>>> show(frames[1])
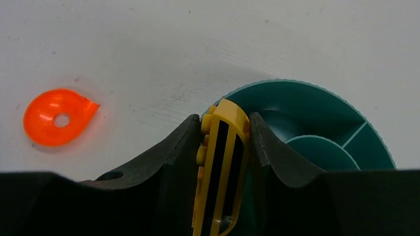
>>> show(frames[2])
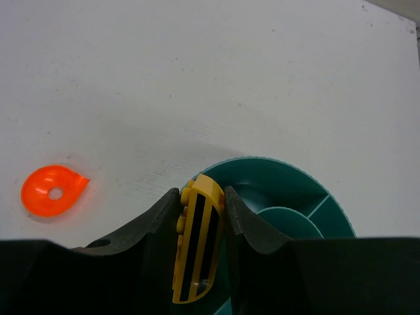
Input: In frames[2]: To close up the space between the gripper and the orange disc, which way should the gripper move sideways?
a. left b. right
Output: a. left
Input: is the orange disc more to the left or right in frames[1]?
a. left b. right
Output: a. left
